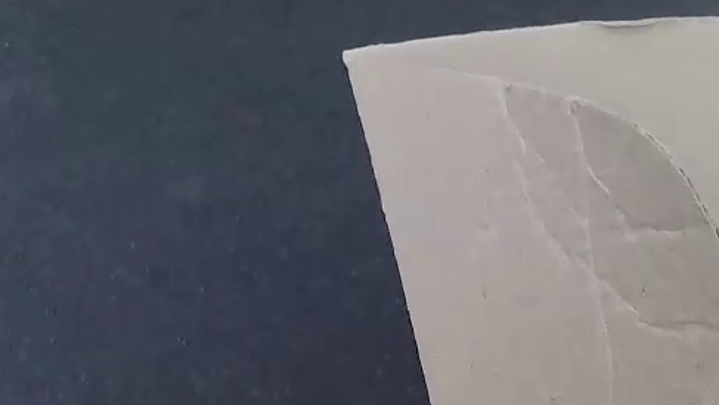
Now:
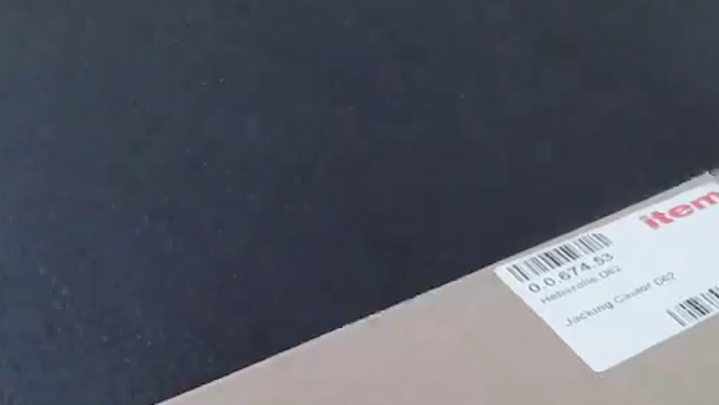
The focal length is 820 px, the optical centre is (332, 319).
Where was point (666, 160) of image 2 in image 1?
out of view
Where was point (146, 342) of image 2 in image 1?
out of view
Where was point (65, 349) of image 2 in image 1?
out of view
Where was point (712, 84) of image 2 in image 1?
out of view
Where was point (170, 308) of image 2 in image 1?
out of view
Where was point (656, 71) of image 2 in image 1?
out of view
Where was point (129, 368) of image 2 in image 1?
out of view
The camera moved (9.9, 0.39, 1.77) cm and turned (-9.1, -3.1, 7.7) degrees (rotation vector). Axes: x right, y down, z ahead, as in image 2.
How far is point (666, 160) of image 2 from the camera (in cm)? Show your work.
Match in image 1: out of view, so can't triangulate
Depth ≈ 29.2 cm
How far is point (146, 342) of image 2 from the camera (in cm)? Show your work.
Match in image 1: out of view, so can't triangulate
Depth ≈ 26.0 cm
